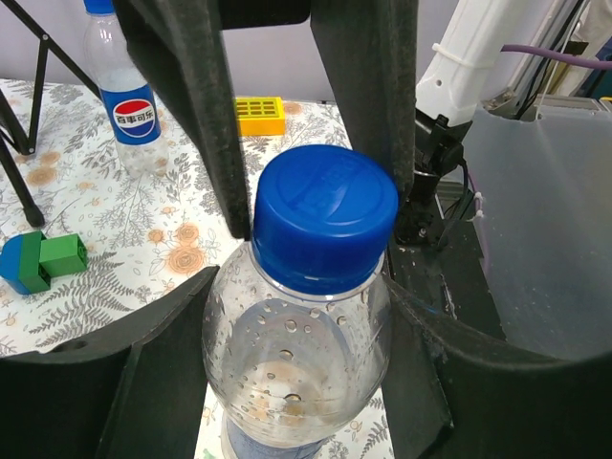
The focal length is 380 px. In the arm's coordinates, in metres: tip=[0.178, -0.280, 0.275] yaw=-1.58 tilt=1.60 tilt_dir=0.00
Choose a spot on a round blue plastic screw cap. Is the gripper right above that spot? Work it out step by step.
Round blue plastic screw cap: pixel (326, 203)
Spot straight below the gripper: (280, 437)
Gap right in the picture ≈ 0.002 m
Gap up in the picture ≈ -0.032 m (as if seen from straight overhead; perspective puts the point's pixel above the landing spot)
Picture right, in the arm's axes = (cos(yaw), sin(yaw)) = (cos(-1.58), sin(-1.58)) = (-0.009, -1.000)
Picture up, in the arm's axes = (-sin(yaw), cos(yaw)) = (1.000, -0.009)
Move = gap right × picture right + gap up × picture up = 0.002 × (-0.009, -1.000) + (-0.032) × (1.000, -0.009) = (-0.032, -0.002) m
Target = tip + move = (0.178, -0.280) + (-0.032, -0.002) = (0.146, -0.282) m
Length of the move = √((-0.032)² + (-0.002)²) = 0.032 m
Lined up (within 0.02 m)? 0.032 ≥ 0.02, so no
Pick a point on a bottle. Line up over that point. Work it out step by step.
Bottle: pixel (296, 332)
Spot straight below the gripper: (280, 437)
Gap right in the picture ≈ -0.001 m
Gap up in the picture ≈ -0.043 m (as if seen from straight overhead; perspective puts the point's pixel above the landing spot)
Picture right, in the arm's axes = (cos(yaw), sin(yaw)) = (cos(-1.58), sin(-1.58)) = (-0.009, -1.000)
Picture up, in the arm's axes = (-sin(yaw), cos(yaw)) = (1.000, -0.009)
Move = gap right × picture right + gap up × picture up = -0.001 × (-0.009, -1.000) + (-0.043) × (1.000, -0.009) = (-0.043, 0.001) m
Target = tip + move = (0.178, -0.280) + (-0.043, 0.001) = (0.135, -0.279) m
Length of the move = √((-0.043)² + 0.001²) = 0.043 m
Lined up to begin with (within 0.02 m)? 0.043 ≥ 0.02, so no
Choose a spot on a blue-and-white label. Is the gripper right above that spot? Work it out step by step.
Blue-and-white label: pixel (130, 109)
Spot straight below the gripper: (280, 437)
Gap right in the picture ≈ -0.197 m
Gap up in the picture ≈ 0.321 m
Picture right, in the arm's axes = (cos(yaw), sin(yaw)) = (cos(-1.58), sin(-1.58)) = (-0.009, -1.000)
Picture up, in the arm's axes = (-sin(yaw), cos(yaw)) = (1.000, -0.009)
Move = gap right × picture right + gap up × picture up = -0.197 × (-0.009, -1.000) + 0.321 × (1.000, -0.009) = (0.323, 0.194) m
Target = tip + move = (0.178, -0.280) + (0.323, 0.194) = (0.501, -0.086) m
Length of the move = √(0.323² + 0.194²) = 0.377 m
Lined up (within 0.02 m)? 0.377 ≥ 0.02, so no
